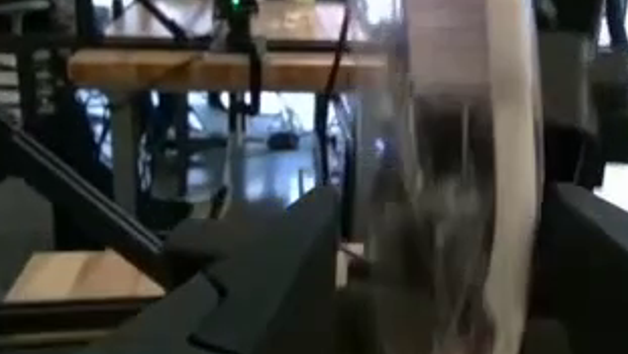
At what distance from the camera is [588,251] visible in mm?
88

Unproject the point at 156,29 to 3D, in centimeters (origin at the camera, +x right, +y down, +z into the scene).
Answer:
(-38.9, -37.1, 167.2)

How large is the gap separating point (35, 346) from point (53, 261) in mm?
140

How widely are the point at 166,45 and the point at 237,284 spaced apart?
1.55 m

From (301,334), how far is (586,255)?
1.56 inches

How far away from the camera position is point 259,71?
1.46m

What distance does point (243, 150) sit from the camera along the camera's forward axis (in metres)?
2.69

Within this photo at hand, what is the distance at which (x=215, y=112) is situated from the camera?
305.3 cm

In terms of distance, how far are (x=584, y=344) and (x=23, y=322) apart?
563 mm

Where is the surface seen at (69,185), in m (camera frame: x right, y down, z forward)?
(-0.173, 0.004, 0.497)

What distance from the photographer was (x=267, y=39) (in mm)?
1612

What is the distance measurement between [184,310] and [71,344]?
0.53m

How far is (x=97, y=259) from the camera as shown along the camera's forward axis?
685 millimetres

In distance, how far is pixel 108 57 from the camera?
1.48 meters

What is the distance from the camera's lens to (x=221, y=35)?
1615 millimetres

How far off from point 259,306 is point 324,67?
142.2 cm

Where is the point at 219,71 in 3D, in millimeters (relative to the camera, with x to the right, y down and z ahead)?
(-205, -234, 1471)

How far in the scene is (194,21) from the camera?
174.1 centimetres
